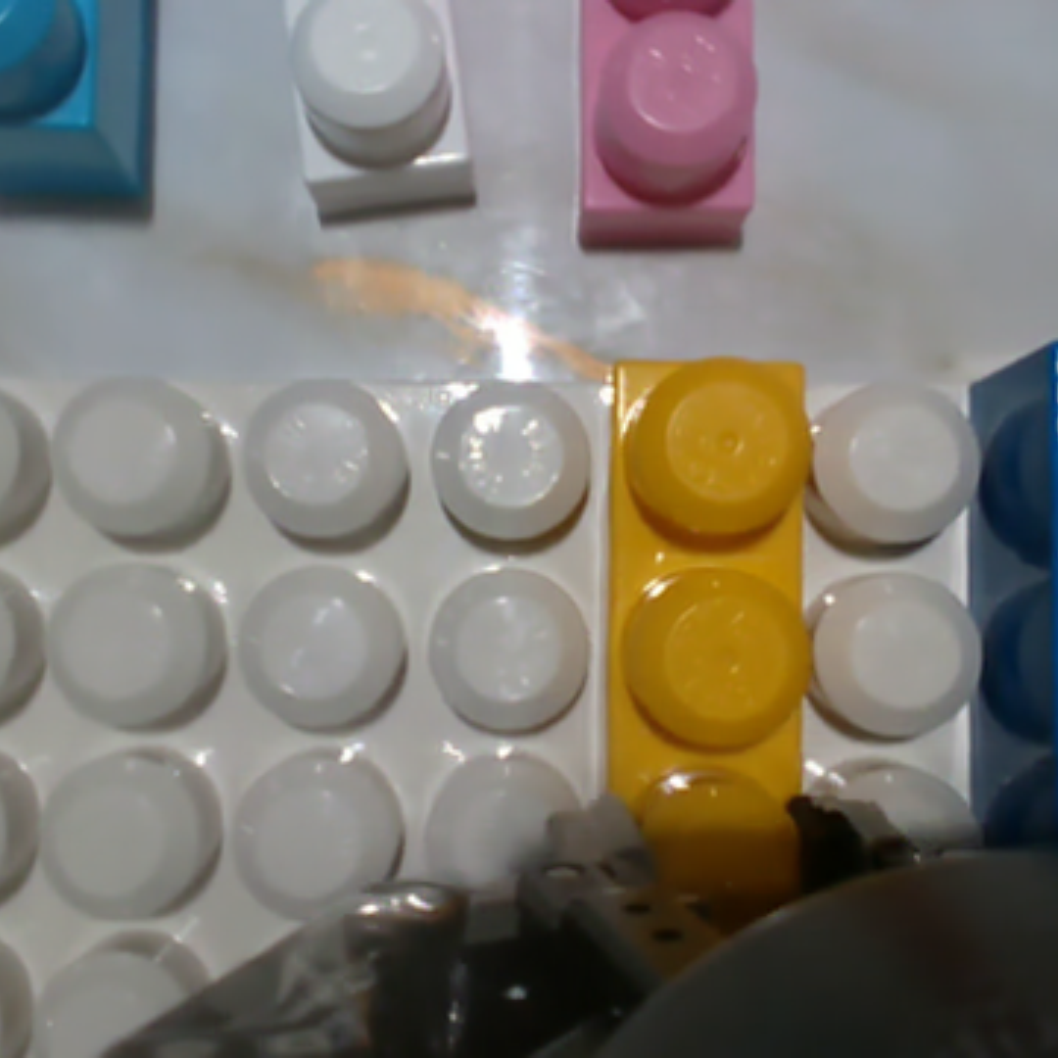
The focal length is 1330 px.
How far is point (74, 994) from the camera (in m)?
0.220
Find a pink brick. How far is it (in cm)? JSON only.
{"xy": [668, 48], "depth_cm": 22.5}
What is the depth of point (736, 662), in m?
0.193
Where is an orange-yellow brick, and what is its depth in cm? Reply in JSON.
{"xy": [706, 650], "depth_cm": 19.4}
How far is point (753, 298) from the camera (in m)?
0.260
